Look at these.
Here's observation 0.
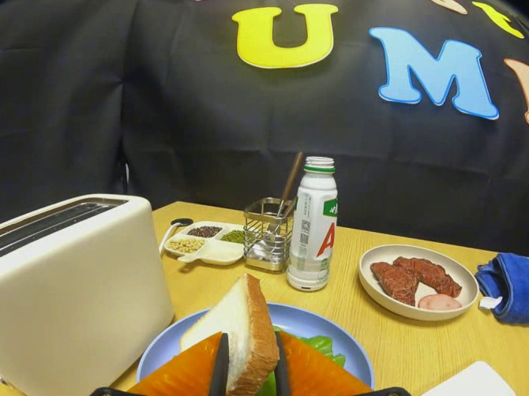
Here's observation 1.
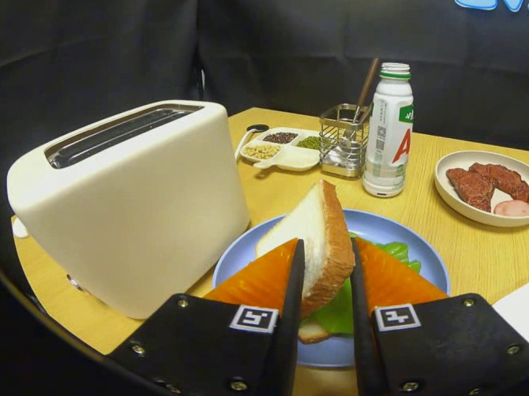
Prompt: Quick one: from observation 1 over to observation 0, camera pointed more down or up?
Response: up

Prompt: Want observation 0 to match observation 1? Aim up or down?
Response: down

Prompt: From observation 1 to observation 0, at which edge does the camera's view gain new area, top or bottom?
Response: top

